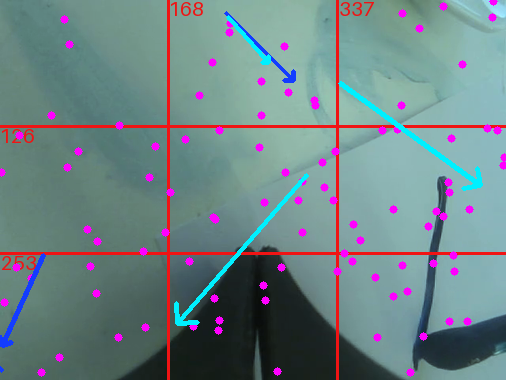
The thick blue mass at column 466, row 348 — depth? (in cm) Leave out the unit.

16.6

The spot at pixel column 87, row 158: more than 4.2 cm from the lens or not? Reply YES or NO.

YES

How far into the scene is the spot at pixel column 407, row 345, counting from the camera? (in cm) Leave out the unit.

16.4

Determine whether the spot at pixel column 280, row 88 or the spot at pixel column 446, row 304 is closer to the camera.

spot at pixel column 280, row 88

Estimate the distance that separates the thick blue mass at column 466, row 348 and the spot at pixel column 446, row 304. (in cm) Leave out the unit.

2.2

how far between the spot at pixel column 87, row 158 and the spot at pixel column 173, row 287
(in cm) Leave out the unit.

4.2

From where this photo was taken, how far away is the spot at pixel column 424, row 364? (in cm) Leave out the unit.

16.9

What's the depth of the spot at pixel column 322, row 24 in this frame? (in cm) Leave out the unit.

16.3

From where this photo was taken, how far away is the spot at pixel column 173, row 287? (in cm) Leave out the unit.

10.9

